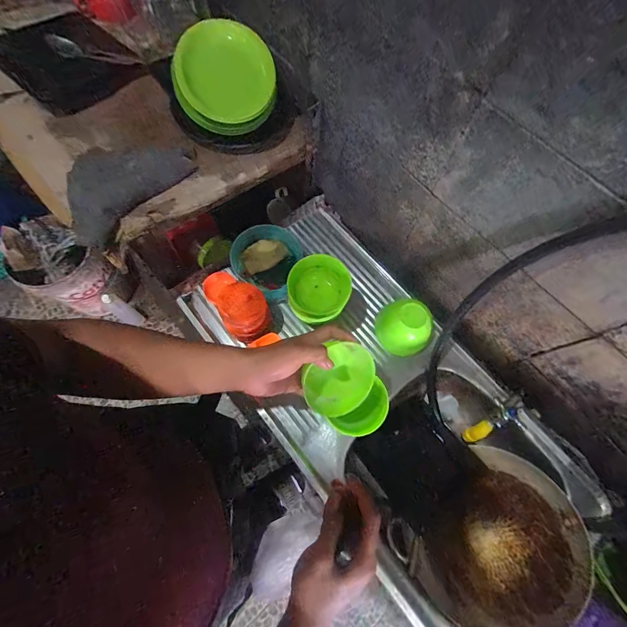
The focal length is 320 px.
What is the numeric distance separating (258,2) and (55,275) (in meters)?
1.12

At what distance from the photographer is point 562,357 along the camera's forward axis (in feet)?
1.62

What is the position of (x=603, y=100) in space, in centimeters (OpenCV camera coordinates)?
(26.1, -19.2, 28.8)

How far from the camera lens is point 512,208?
1.368ft

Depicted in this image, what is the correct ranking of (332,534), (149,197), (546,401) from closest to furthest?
1. (332,534)
2. (149,197)
3. (546,401)

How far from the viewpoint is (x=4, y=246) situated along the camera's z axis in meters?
1.15

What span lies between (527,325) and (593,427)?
0.750ft

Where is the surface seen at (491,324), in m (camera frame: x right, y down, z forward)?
(0.313, 0.020, 0.566)

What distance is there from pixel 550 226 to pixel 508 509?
0.52 m

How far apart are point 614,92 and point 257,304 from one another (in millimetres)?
500

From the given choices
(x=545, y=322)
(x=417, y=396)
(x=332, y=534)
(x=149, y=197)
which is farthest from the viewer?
(x=417, y=396)

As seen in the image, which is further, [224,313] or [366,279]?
[366,279]

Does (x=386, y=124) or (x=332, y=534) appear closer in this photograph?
(x=332, y=534)

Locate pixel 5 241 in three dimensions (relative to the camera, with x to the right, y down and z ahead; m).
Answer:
(-1.125, -0.262, 1.171)

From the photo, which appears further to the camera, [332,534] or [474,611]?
[474,611]

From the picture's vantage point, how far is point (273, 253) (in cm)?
70.5

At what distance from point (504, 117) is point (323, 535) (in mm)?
508

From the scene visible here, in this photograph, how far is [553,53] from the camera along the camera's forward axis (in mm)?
297

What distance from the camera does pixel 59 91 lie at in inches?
27.91

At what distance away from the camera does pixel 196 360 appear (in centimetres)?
40.0

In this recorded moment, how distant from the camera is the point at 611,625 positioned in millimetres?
528

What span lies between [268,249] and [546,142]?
0.50 metres

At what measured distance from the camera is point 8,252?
3.793 ft
